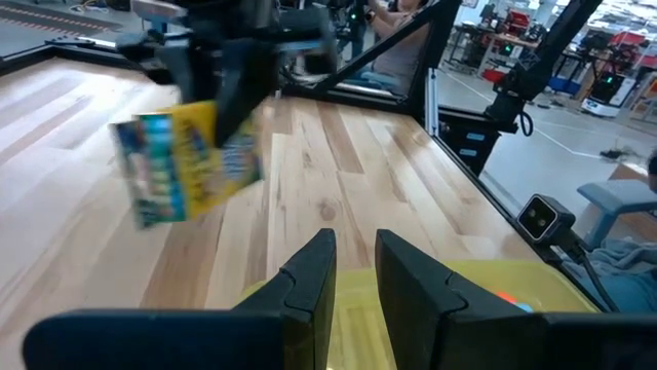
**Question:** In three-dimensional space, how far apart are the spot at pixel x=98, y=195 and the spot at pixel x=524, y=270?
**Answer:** That's roughly 16.9 inches.

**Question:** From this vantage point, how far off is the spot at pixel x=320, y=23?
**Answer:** About 10.8 inches from the camera.

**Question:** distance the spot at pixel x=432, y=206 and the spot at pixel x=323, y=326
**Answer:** Around 15.7 inches.

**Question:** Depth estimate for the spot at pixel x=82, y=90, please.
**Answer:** I'd estimate 20.4 inches.

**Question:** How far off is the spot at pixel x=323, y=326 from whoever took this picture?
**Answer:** Around 2.6 inches.

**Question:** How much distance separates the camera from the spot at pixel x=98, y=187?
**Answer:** It's roughly 13.2 inches from the lens.

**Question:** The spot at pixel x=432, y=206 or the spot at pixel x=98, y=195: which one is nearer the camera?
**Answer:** It's the spot at pixel x=98, y=195.

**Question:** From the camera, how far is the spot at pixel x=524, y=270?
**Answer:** Close to 13.0 inches.

